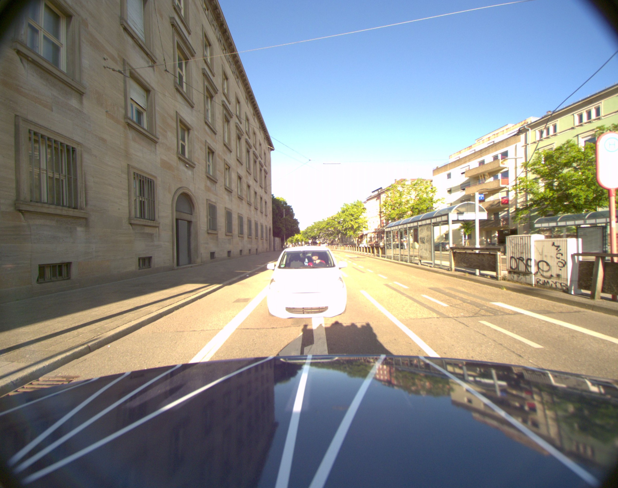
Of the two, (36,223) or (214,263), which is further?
(214,263)

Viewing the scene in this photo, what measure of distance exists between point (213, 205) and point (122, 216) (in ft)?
26.6

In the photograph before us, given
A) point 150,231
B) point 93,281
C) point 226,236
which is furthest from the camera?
point 226,236

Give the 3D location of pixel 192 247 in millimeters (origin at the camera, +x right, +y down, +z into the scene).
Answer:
(-7630, 44, 14044)

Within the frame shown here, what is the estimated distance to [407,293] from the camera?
6.86 m

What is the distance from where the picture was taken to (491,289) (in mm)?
6762

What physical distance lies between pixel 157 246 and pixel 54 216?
173 inches

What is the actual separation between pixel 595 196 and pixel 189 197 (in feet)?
104

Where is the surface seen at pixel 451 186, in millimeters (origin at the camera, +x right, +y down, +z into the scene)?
(25477, -10761, 39011)

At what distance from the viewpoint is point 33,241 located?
5.81 m

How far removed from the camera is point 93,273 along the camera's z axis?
7.40 metres

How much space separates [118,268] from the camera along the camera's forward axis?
8.37 metres

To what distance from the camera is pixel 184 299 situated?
663 centimetres

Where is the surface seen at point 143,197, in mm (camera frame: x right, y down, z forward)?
(-7771, -2281, 10098)

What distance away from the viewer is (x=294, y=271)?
613cm

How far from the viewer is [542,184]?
21905mm

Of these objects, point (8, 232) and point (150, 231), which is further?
point (150, 231)

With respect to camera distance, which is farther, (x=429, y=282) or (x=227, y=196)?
(x=227, y=196)

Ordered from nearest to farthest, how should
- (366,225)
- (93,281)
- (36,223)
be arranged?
(36,223)
(93,281)
(366,225)

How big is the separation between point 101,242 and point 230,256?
12297 mm

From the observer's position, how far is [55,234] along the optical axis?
635 cm

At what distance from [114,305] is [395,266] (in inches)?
517

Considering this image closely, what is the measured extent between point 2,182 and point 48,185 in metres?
1.24
